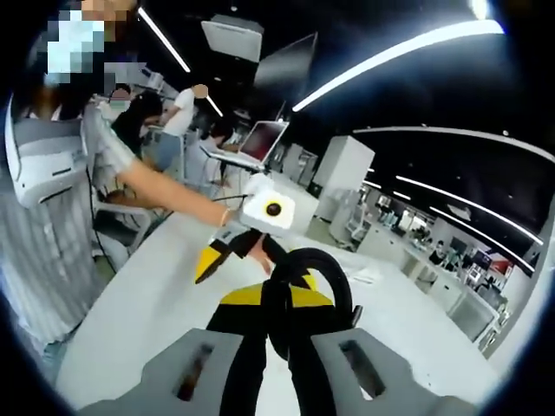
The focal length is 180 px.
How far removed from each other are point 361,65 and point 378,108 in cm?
151.8

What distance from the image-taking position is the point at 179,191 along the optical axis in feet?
1.25

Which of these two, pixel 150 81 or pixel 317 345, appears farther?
pixel 150 81

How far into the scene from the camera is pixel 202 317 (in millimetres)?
219

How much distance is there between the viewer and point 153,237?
0.33 m

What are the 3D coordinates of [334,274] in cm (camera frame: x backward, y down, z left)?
(-12.0, 4.7, -4.1)

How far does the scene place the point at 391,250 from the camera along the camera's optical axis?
2260 mm

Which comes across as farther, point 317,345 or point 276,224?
point 276,224

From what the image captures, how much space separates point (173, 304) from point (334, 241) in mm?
3571

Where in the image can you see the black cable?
(325, 269)

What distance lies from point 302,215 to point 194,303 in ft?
6.77

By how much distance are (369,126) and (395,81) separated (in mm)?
1907

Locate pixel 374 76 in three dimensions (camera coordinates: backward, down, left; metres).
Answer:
(-1.960, -1.993, -1.485)

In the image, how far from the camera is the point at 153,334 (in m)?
0.15

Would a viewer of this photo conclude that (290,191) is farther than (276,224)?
Yes

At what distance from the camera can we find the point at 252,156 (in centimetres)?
90.0

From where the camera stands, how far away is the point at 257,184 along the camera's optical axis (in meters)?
0.30

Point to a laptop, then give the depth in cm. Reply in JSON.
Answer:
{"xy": [262, 140], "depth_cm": 89.3}

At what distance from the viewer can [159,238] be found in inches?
13.11

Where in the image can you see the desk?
(130,303)
